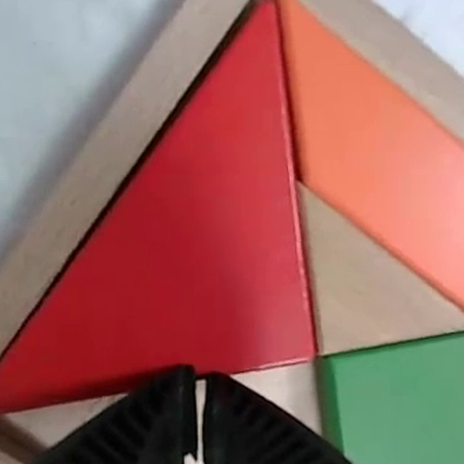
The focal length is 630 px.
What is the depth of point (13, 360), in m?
0.119
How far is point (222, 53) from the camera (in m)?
0.118
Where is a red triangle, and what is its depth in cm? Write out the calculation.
Location: (187, 276)
Edge pixels: (113, 205), (314, 351)
Size in the image = sqrt((314 - 113)**2 + (351 - 205)**2) = 248 px
Actual size ~ 4.8 cm
Depth = focal length * actual size / size in the image = 630 * 4.8 / 248 = 12.2 cm
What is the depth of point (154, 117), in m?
0.116
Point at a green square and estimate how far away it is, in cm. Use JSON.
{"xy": [412, 407], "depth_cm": 12.7}
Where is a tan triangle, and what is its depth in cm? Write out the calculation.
Location: (371, 301)
Edge pixels: (318, 345), (390, 255)
Size in the image = sqrt((390 - 318)**2 + (345 - 255)**2) = 115 px
Actual size ~ 2.2 cm
Depth = focal length * actual size / size in the image = 630 * 2.2 / 115 = 12.1 cm
